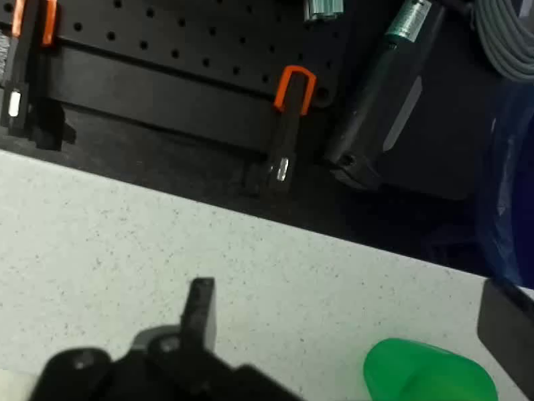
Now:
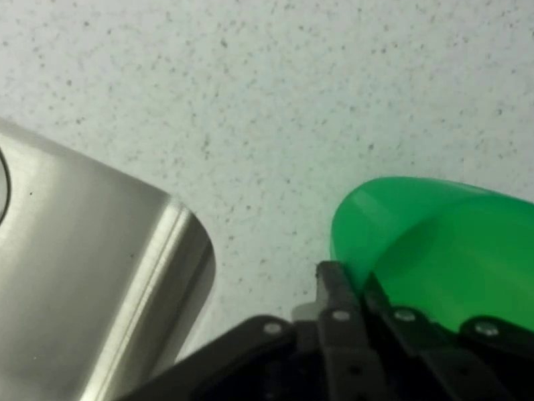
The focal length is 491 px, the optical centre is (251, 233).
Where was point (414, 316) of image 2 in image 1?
on the gripper
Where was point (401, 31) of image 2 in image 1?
[385, 312]
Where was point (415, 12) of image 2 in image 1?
[390, 302]
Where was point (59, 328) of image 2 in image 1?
out of view
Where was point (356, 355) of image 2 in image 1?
on the gripper
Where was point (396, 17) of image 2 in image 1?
[381, 307]
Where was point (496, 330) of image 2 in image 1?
on the gripper
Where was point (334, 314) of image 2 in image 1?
on the gripper
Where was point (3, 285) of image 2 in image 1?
out of view
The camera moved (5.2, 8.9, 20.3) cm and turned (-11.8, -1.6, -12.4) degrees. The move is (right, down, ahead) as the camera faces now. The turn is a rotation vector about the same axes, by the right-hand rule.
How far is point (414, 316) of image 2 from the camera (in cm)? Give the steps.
In image 1: it moves with the camera, so can't triangulate
Depth by eye ≈ 12.7 cm
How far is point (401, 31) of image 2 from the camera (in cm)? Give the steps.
In image 1: (385, 312)
Lens distortion: small
Corrected for the turn = (385, 312) rotated by (11.8, 1.6, 12.4) degrees = (388, 239)
Shift in y = 239 - 31 = 208 px
Pixels from centre = 239 - 233 = 6 px
Depth = (focal length · move down - pixels from centre · move ahead) / shift = (491 · 8.9 - 6 · 20.3) / 208 = (4369.9 - 121.8) / 208 = 4248.1 / 208 = 20.4 cm
